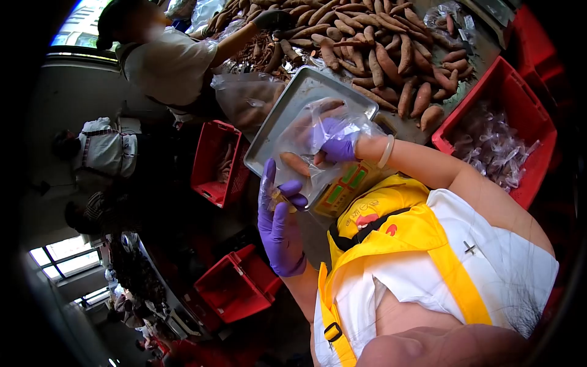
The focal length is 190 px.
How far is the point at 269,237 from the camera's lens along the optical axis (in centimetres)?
26.5

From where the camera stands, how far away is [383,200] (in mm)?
371

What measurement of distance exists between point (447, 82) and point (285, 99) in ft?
1.664

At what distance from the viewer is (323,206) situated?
0.527m

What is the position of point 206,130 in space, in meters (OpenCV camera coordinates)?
(-0.841, -0.461, 1.419)

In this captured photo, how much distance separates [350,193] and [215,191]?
1336mm

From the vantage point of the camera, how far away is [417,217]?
224 millimetres

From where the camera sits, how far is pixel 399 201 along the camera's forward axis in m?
0.354

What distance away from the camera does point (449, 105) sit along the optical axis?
1.440ft

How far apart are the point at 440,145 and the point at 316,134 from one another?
374 mm

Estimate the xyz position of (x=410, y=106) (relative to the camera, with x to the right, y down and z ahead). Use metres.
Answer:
(0.330, -0.237, 0.477)

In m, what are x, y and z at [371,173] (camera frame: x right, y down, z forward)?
(0.191, -0.029, 0.509)

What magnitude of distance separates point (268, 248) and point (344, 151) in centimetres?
22.9

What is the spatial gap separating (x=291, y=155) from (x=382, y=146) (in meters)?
0.237

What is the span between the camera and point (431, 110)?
16.59 inches

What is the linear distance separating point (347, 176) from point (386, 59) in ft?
1.209

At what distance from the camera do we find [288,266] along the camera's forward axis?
0.281 m

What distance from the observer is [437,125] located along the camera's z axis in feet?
1.544
